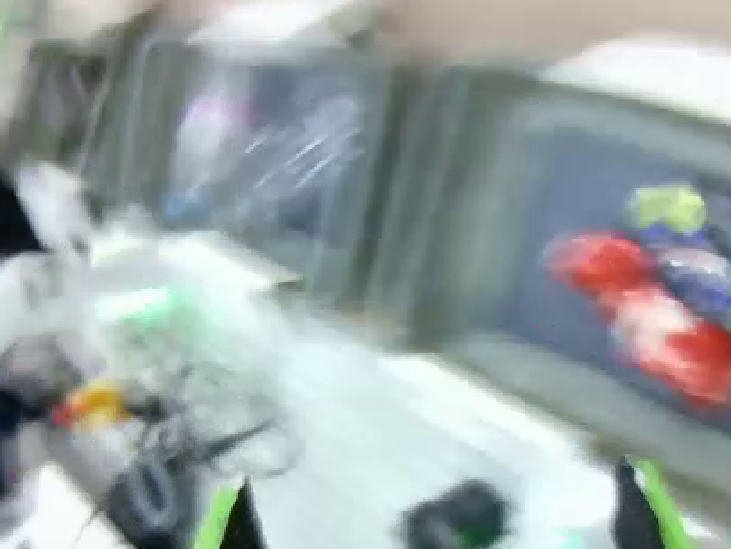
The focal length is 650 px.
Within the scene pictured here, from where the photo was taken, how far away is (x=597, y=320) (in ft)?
1.49

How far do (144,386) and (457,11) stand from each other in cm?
75.5

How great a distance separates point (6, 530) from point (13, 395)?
1.700 feet

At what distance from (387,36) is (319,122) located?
0.10 metres

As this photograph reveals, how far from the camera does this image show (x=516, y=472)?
0.65 metres

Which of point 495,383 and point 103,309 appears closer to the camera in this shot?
point 495,383

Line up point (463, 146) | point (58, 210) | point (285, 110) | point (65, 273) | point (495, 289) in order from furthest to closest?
point (65, 273)
point (58, 210)
point (285, 110)
point (495, 289)
point (463, 146)

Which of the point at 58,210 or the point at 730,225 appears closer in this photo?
the point at 730,225

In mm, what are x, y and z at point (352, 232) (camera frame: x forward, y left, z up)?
(480, 10, 31)

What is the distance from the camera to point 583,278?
0.41 meters

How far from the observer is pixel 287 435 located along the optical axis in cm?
83.5

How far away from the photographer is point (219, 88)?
26.09 inches

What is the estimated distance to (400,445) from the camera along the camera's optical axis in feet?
2.39

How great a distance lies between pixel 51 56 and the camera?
0.82 m

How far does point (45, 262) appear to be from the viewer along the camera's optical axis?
2.864 ft

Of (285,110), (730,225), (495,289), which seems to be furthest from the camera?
(285,110)

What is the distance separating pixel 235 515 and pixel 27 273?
848 millimetres

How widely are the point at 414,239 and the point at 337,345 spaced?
14.30 inches

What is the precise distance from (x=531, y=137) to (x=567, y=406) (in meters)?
0.20

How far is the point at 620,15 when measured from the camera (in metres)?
0.44

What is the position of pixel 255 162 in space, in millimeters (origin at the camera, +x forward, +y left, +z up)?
(648, 111, 113)

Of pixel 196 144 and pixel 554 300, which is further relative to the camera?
pixel 196 144

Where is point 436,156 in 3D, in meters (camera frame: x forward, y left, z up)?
(0.425, -0.046, 0.078)
